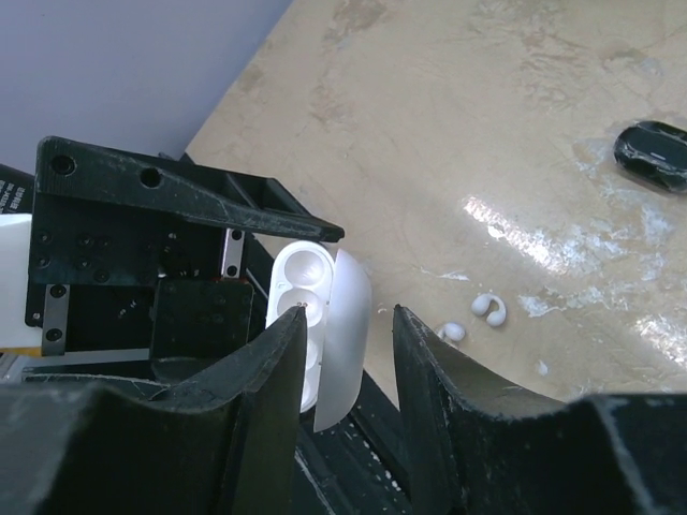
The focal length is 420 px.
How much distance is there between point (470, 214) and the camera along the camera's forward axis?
377 millimetres

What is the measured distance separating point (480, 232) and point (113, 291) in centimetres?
28.4

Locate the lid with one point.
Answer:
[349,323]

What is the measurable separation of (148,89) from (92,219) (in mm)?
518

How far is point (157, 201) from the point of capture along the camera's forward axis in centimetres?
16.7

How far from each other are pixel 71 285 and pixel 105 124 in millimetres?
520

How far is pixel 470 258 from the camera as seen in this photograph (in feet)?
1.198

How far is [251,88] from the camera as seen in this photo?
61.0 centimetres

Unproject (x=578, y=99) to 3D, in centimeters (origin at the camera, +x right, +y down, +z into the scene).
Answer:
(19.2, -14.0, 35.4)

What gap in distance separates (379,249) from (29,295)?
0.291 metres

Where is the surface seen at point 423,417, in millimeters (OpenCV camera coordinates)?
(14, 30, 82)

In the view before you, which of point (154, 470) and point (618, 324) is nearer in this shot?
point (154, 470)

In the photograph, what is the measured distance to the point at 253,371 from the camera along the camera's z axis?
86 mm

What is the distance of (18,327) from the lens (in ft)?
0.590

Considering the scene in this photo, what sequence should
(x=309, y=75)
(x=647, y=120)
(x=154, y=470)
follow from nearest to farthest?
(x=154, y=470) < (x=647, y=120) < (x=309, y=75)

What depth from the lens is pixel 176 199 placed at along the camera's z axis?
166mm

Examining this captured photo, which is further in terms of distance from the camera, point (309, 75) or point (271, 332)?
point (309, 75)

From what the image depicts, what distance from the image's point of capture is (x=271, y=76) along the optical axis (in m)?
0.594
